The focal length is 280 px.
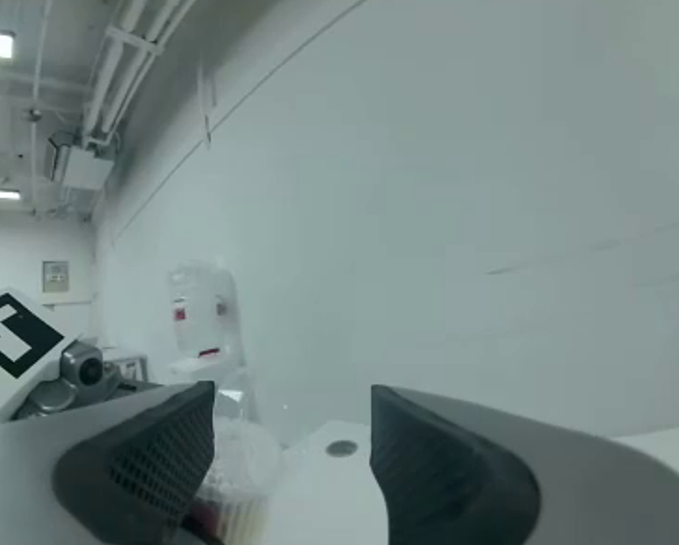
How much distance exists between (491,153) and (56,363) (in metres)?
0.871

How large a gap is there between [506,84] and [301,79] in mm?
792

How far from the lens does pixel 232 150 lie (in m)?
1.311

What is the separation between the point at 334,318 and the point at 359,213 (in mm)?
367

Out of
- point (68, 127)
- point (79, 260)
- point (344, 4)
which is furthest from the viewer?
point (79, 260)

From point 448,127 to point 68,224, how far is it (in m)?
5.655

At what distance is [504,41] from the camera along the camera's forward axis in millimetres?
600

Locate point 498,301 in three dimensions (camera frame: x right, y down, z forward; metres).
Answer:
(0.405, 0.077, 0.691)

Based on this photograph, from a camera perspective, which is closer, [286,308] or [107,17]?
[286,308]

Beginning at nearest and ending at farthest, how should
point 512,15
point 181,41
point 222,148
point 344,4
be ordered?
point 512,15 < point 344,4 < point 222,148 < point 181,41

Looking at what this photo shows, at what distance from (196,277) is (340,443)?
1010mm

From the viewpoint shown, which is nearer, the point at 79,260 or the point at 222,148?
the point at 222,148

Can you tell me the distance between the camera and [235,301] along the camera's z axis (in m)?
1.326

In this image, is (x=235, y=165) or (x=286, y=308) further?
(x=235, y=165)

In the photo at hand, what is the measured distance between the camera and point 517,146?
0.633m

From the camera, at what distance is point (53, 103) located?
64.31 inches

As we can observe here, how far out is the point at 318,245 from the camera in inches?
40.01

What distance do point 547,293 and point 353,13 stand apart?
114.5 centimetres

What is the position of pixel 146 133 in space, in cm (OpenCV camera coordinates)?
(-180.2, -131.0, 209.2)

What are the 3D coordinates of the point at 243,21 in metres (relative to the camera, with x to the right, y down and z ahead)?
(-0.524, -1.499, 1.246)

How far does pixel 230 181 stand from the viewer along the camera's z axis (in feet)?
4.329

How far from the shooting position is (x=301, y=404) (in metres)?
1.101

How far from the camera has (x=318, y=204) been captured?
3.303ft
